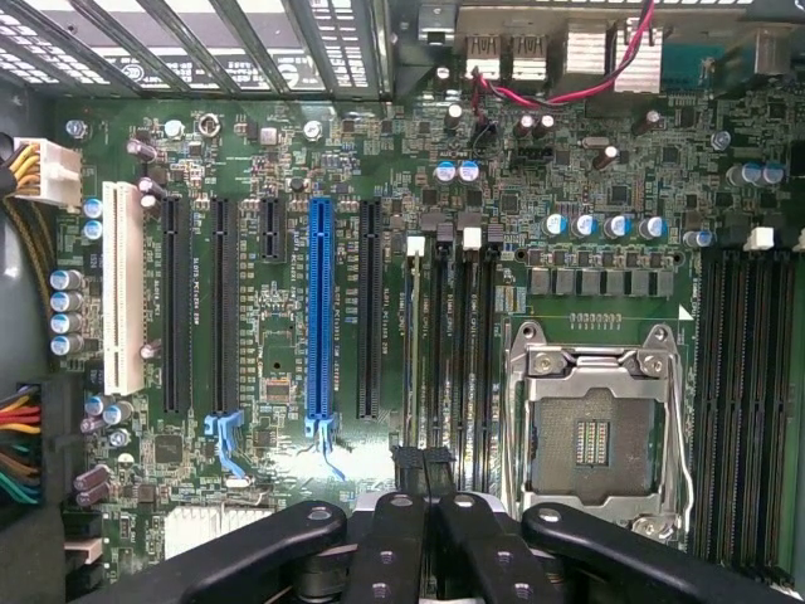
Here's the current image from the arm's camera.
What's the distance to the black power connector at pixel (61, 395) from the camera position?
I'd say 19.8cm.

